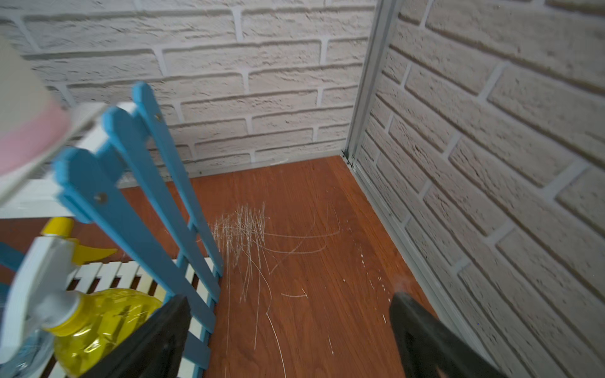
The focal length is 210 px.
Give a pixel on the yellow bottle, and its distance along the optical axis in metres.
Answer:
(105, 323), 0.211 metres

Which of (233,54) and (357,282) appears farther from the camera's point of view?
(233,54)

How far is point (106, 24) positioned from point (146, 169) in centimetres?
34.7

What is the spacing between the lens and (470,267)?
31.5cm

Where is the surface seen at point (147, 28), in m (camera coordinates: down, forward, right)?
(-0.247, 0.356, -0.242)

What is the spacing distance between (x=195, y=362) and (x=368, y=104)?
1.788 feet

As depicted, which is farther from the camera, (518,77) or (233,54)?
(233,54)

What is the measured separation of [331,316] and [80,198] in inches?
13.02

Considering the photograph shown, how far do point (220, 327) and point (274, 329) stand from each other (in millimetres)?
80

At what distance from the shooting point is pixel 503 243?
26.8 cm

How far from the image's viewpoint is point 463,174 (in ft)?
1.01

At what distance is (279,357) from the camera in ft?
0.95

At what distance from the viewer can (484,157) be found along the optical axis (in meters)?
0.28

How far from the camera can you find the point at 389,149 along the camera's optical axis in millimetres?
461

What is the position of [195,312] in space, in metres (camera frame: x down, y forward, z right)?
(0.136, 0.245, -0.111)

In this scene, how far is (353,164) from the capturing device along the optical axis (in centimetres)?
59.9

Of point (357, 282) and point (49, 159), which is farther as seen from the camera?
point (357, 282)

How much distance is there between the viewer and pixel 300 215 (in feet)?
1.50
